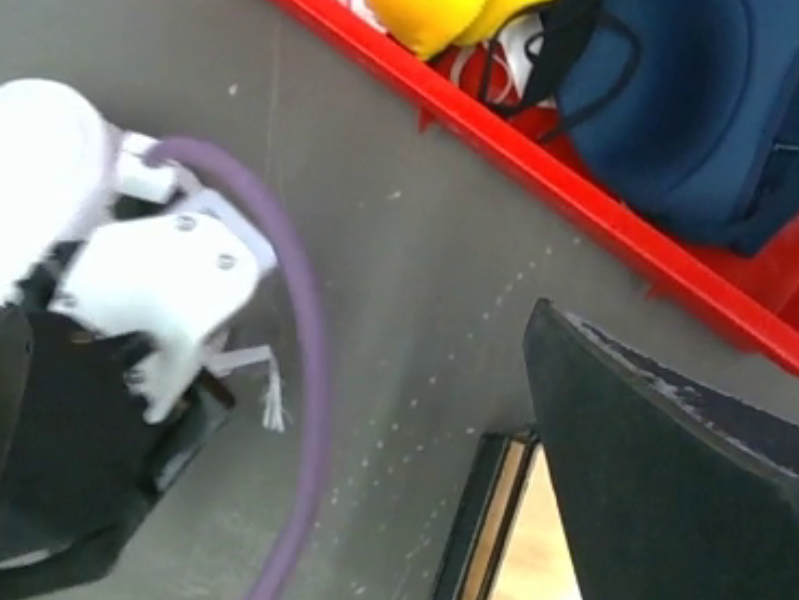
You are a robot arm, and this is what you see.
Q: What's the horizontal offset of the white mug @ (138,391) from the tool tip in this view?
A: not found
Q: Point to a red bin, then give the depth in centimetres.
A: (689,278), 36.2 cm
